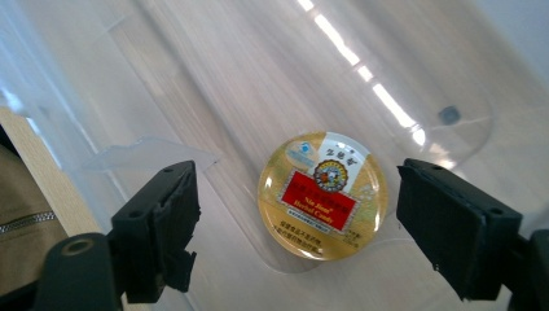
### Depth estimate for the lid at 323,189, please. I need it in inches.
5.9 in

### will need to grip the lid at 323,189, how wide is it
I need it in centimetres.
6.8 cm

